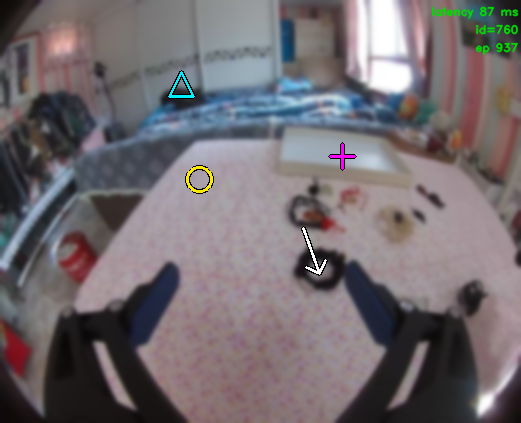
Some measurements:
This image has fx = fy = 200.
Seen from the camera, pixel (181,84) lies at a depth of two hundred twenty-seven centimetres.
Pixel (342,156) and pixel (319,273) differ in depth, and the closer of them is pixel (319,273).
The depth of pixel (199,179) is forty-four centimetres.
